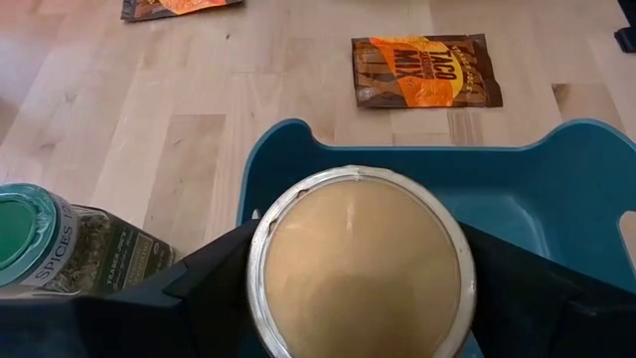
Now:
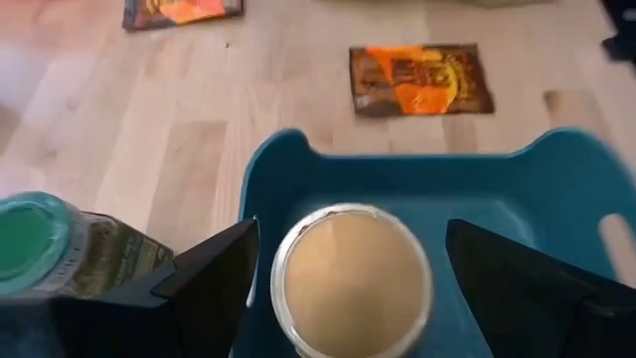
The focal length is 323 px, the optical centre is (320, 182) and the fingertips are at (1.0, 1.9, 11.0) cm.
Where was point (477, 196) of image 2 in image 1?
[485, 191]
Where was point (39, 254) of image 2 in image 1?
[25, 247]
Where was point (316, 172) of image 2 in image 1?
[319, 164]
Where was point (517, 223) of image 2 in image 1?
[526, 220]
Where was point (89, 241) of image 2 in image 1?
[79, 235]
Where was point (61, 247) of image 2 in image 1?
[49, 240]
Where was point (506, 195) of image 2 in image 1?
[516, 190]
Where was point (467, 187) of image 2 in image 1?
[474, 182]
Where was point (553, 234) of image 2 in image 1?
[565, 232]
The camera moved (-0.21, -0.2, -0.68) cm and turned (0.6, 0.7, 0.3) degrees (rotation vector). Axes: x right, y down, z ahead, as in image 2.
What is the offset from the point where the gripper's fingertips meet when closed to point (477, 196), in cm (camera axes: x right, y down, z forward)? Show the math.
Same point in image 1: (485, 191)
Lens distortion: small
Corrected for the turn = (485, 191) rotated by (-0.6, -0.7, -0.3) degrees = (480, 193)
Shift in x = 480 - 477 = 3 px, too small to triangulate
Estimated depth: about 23.5 cm
Right of the camera = (x - centre x) * depth / focal length = (477 - 320) * 23.5 / 323 = 11.4 cm
Down from the camera = (y - centre y) * depth / focal length = (196 - 182) * 23.5 / 323 = 1.0 cm
From the fingertips = (right, down, depth) - fingertips = (11.4, 1.0, 23.5) - (1.0, 1.9, 11.0) = (10.4, -0.9, 12.5) cm
Between the fingers? no
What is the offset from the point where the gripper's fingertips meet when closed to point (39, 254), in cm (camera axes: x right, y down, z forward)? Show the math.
Same point in image 1: (25, 247)
Lens distortion: small
Corrected for the turn = (25, 247) rotated by (-0.6, -0.7, -0.3) degrees = (17, 253)
Shift in x = 17 - 39 = -22 px
Pixels from centre = 17 - 320 = -303 px
Depth = (focal length * move right - pixels from centre * move ahead) / shift = (323 * (-0.21) - (-303) * (-0.68)) / (-22) = (-67.83 - 206.04) / (-22) = -273.87 / (-22) = 12.4 cm
Right of the camera = (x - centre x) * depth / focal length = (39 - 320) * 12.4 / 323 = -10.8 cm
Down from the camera = (y - centre y) * depth / focal length = (254 - 182) * 12.4 / 323 = 2.8 cm
From the fingertips = (right, down, depth) - fingertips = (-10.8, 2.8, 12.4) - (1.0, 1.9, 11.0) = (-11.8, 0.9, 1.4) cm
Between the fingers? no
